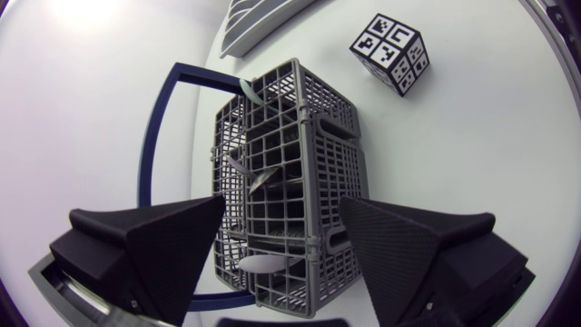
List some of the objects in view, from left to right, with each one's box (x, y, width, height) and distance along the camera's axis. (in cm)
1. gray plastic cutlery basket: [212, 59, 157, 258], 16.3 cm
2. black and white marker cube: [350, 14, 79, 82], 16.3 cm

